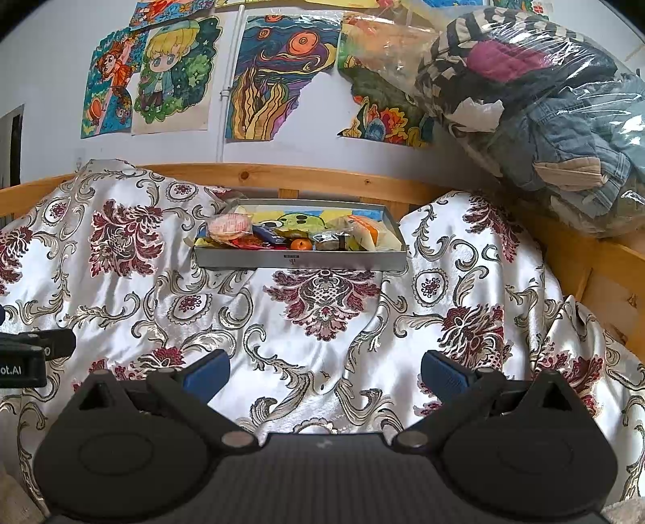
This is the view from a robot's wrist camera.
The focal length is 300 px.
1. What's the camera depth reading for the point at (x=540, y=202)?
42.1 centimeters
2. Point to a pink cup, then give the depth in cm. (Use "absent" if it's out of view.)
absent
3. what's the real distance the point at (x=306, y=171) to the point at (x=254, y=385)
50.0 centimeters
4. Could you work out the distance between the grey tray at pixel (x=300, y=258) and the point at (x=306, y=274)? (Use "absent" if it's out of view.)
2.7 centimeters
